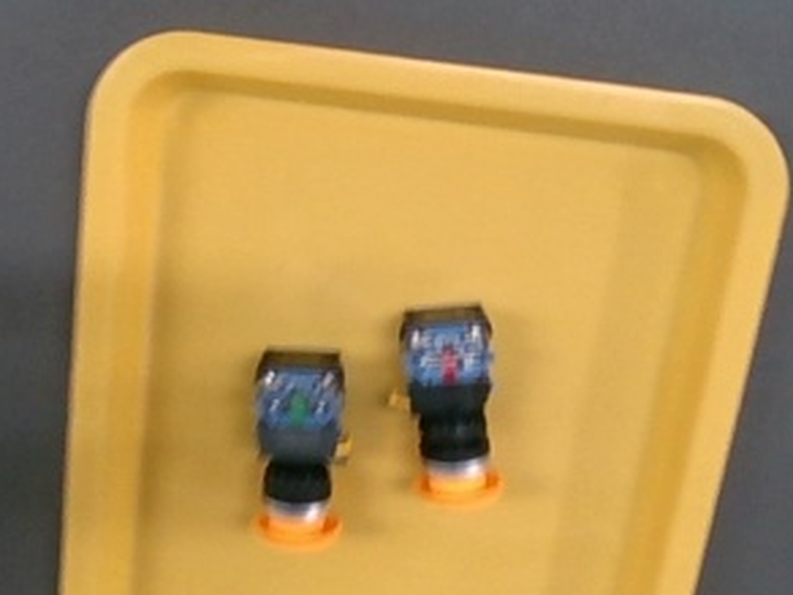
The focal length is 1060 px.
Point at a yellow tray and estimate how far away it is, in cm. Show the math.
Pixel: (281, 191)
Endpoints: (72, 390), (717, 483)
Size in the image = √((717 - 72)² + (483 - 390)²) = 652 px
Real size ≈ 26.5 cm
Depth = focal length · real size / size in the image = 1060 · 26.5 / 652 = 43.1 cm
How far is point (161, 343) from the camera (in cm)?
45.0
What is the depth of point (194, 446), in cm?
46.2
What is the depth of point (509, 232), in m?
0.428
